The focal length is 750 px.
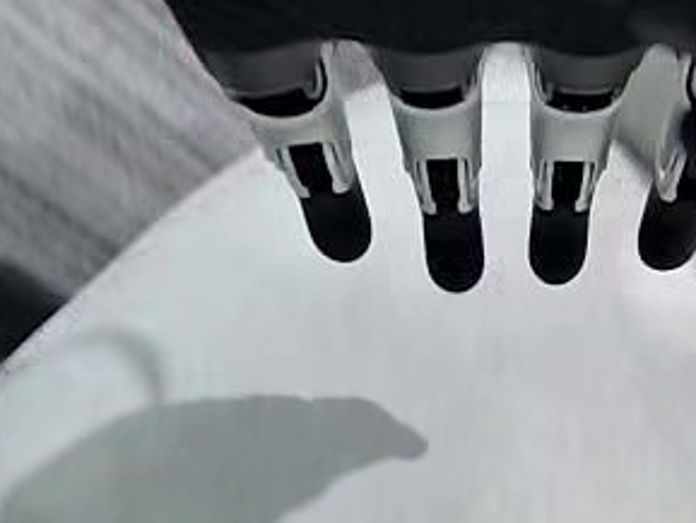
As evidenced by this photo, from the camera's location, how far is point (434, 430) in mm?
300

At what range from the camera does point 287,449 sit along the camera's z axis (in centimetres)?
28.1

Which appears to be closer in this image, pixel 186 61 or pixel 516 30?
pixel 516 30

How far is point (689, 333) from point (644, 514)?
93 mm

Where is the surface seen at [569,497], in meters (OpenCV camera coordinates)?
(0.096, 0.103, 0.310)

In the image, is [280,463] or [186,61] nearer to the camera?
[280,463]

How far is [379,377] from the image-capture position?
0.981 feet

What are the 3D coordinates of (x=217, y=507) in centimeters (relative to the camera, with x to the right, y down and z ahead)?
(-4.6, 8.7, 27.0)

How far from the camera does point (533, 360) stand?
322mm

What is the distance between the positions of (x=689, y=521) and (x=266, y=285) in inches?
8.64

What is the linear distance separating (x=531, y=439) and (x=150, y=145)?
514 millimetres

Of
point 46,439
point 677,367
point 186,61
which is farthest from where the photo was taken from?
point 186,61

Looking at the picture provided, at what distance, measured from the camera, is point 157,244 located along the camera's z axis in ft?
0.962

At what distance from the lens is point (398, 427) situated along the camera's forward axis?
296 millimetres

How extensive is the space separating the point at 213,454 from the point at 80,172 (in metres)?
0.486

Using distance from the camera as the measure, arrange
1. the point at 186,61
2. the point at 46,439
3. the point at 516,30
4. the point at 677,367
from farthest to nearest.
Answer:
the point at 186,61 → the point at 677,367 → the point at 46,439 → the point at 516,30

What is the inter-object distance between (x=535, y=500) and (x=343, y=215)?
0.194 metres

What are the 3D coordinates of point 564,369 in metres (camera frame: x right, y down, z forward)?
(0.097, 0.048, 0.326)

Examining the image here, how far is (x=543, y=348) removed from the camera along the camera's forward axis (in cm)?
32.5

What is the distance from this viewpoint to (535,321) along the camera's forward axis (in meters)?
0.328

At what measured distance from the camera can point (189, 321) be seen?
28.6 cm

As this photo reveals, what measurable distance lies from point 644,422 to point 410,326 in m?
0.124

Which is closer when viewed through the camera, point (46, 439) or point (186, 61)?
point (46, 439)
